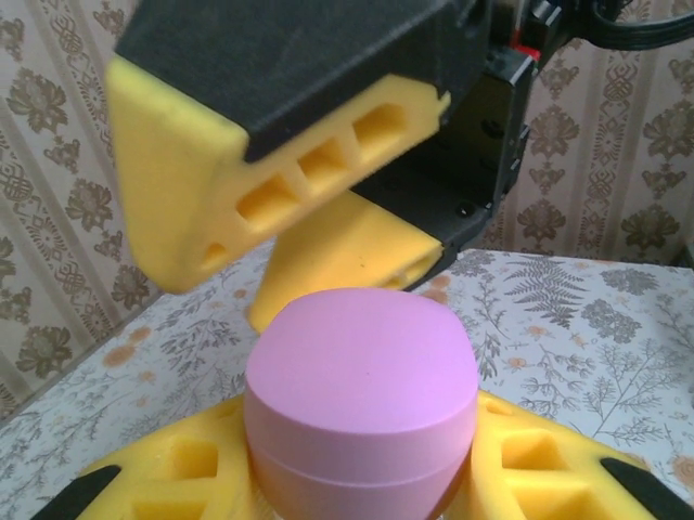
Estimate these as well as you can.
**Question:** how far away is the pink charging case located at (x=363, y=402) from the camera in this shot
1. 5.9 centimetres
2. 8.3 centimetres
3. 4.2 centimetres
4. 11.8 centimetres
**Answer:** 1

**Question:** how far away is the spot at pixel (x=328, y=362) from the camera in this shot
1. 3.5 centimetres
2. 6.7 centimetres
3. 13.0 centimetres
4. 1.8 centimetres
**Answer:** 2

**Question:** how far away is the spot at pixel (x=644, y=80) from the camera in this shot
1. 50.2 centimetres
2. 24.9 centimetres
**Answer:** 1

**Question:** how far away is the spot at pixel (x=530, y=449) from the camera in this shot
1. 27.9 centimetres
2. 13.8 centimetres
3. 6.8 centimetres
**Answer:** 3

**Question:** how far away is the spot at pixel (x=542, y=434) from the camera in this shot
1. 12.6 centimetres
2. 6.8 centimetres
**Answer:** 2

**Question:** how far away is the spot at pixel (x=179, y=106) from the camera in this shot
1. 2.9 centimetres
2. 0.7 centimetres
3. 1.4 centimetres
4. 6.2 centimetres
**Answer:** 4

